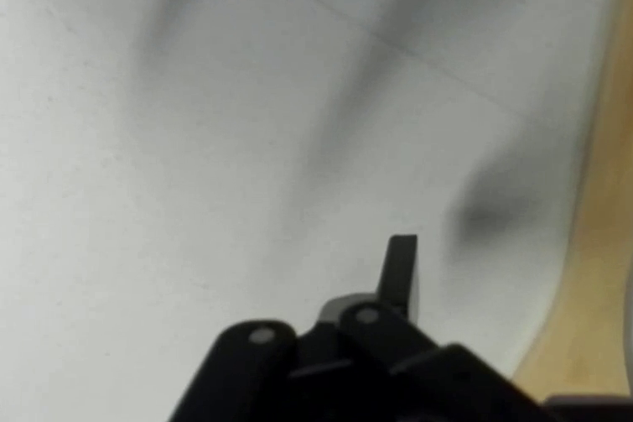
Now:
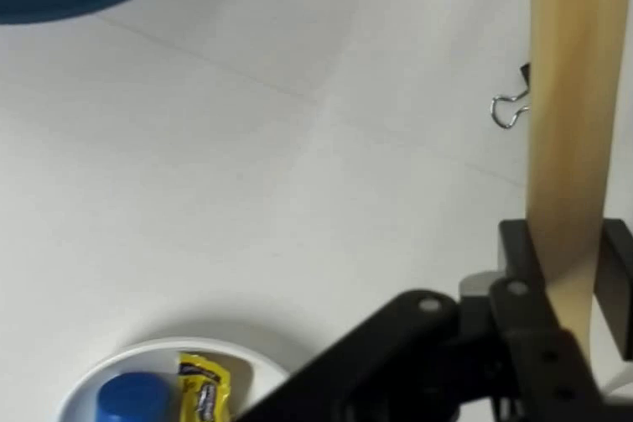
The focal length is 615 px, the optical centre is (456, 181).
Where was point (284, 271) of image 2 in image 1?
hidden
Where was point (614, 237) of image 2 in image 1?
on the gripper
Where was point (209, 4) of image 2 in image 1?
out of view
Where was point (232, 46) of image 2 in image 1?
[449, 47]
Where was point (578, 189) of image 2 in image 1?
moved
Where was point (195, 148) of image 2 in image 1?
[367, 191]
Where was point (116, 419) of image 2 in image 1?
out of view
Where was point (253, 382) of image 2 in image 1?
out of view
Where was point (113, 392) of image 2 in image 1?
out of view
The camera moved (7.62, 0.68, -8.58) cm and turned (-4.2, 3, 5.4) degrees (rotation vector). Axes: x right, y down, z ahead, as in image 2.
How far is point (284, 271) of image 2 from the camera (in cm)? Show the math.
Match in image 1: hidden, so can't triangulate
Depth ~ 29.5 cm
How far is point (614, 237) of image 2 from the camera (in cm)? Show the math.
Match in image 1: it moves with the camera, so can't triangulate
Depth ~ 15.4 cm
